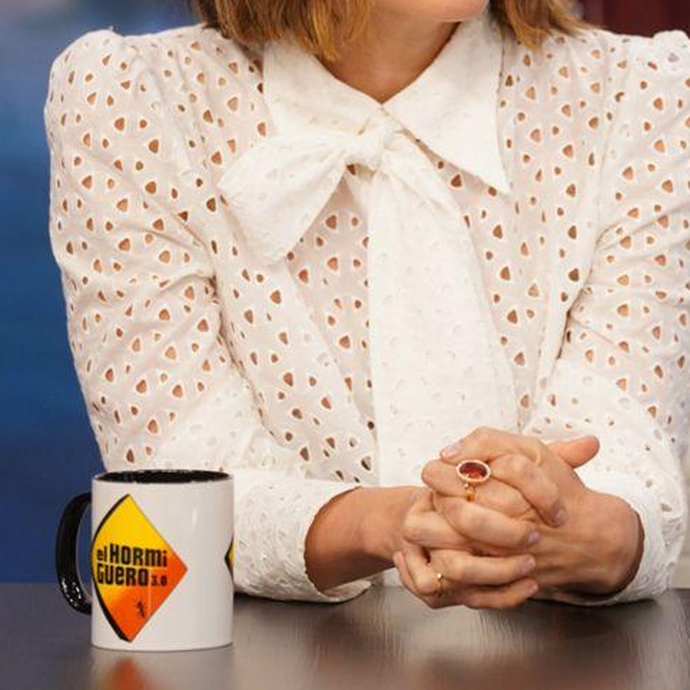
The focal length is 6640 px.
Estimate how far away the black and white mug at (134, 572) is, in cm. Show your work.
Endpoints: (146, 470), (146, 653)
Actual size ≈ 8.8 cm
Size in pixels = 653 - 470 = 183 px
Distance from the camera = focal length × actual size / size in pixels = 6640 × 8.8 / 183 = 319.3 cm
